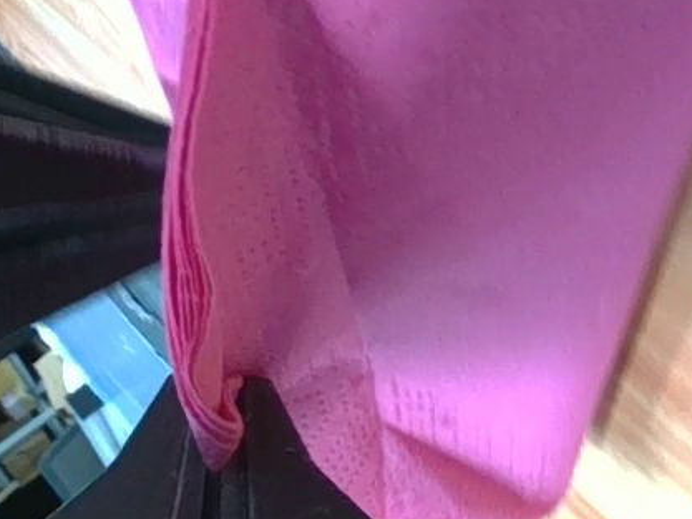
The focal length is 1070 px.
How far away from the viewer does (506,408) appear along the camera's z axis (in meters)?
0.172

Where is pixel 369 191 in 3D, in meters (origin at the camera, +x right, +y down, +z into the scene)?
(0.003, -0.009, 0.138)

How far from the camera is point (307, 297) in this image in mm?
141

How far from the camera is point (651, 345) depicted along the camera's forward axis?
0.526 feet

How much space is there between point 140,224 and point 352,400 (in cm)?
4.7

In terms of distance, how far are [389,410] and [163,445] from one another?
0.064 m

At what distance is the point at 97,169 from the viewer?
0.540 ft

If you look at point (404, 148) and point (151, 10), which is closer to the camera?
point (404, 148)

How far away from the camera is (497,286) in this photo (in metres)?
0.152

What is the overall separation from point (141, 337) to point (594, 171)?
44.0 centimetres

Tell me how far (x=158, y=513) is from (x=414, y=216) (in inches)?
2.47

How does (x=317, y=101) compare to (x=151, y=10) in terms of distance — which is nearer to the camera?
(x=317, y=101)

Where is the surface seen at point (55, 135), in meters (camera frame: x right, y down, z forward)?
(-0.044, -0.019, 0.159)

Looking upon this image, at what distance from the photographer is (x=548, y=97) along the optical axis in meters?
0.124

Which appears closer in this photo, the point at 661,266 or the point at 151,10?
the point at 661,266

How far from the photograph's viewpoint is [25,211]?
15.8cm

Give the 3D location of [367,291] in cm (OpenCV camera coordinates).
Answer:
(0.3, 0.4, 15.0)

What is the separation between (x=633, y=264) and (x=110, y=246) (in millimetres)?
79

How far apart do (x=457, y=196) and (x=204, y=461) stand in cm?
5.2

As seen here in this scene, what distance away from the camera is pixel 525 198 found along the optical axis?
13.8cm

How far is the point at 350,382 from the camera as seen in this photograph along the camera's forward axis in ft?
0.506
